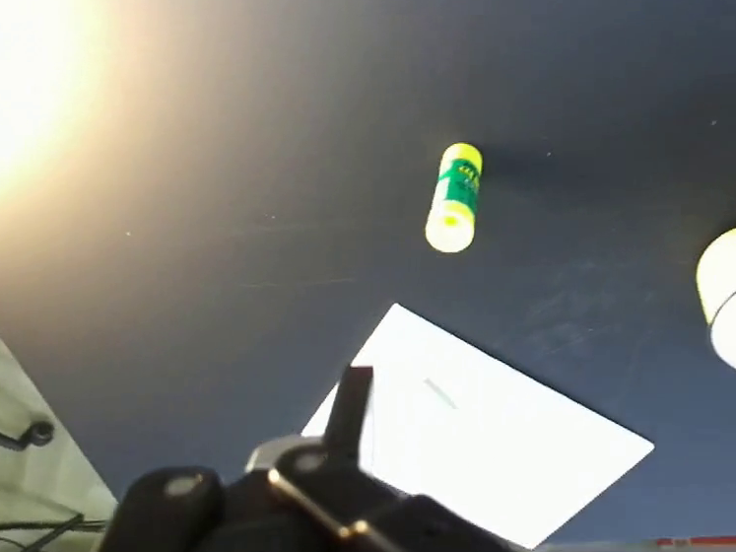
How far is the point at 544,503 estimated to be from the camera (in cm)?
77.1

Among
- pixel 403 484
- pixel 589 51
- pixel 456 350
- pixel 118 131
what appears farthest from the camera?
pixel 403 484

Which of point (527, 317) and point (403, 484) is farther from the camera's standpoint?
point (403, 484)

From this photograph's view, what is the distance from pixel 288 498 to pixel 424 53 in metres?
0.472

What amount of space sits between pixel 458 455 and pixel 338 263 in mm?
257

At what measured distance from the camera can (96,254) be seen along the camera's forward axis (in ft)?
2.293

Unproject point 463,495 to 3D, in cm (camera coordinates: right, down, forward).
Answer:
(10.6, 24.4, 78.6)

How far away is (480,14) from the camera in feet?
1.680

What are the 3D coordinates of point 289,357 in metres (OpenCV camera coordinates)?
(-0.077, 0.081, 0.724)

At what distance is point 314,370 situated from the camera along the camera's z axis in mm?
728

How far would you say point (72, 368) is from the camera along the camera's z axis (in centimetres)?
79.0

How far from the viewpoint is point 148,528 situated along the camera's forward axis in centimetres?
10.0

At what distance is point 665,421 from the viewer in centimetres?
68.0

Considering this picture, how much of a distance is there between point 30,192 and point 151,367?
0.674ft

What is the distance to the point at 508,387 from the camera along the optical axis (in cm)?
69.0

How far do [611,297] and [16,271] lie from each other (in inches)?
21.97

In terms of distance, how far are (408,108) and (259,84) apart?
0.116 m

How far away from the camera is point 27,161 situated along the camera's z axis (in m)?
0.657

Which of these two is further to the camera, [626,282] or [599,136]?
[626,282]

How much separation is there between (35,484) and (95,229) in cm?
181.0

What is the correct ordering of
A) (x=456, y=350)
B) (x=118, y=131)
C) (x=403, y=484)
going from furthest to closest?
(x=403, y=484)
(x=456, y=350)
(x=118, y=131)

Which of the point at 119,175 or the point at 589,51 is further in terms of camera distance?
the point at 119,175

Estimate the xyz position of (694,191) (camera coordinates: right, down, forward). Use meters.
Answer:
(0.255, -0.066, 0.548)
